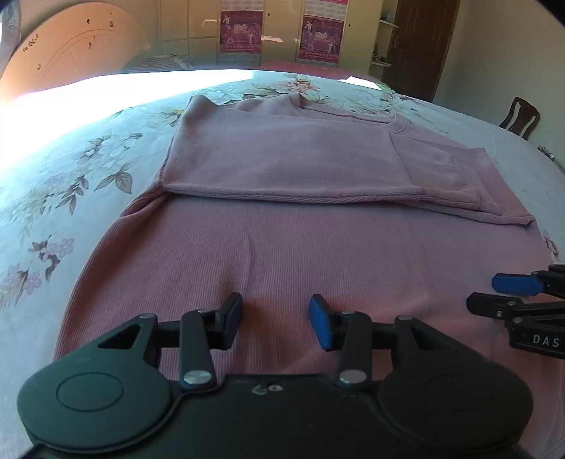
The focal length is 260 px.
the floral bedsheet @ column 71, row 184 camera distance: 221 mm
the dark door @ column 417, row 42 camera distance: 2134 mm
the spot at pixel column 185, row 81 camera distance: 442 mm
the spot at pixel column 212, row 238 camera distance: 186 mm
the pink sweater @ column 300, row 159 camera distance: 242 mm
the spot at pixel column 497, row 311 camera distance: 132 mm
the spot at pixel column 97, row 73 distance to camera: 1034 mm
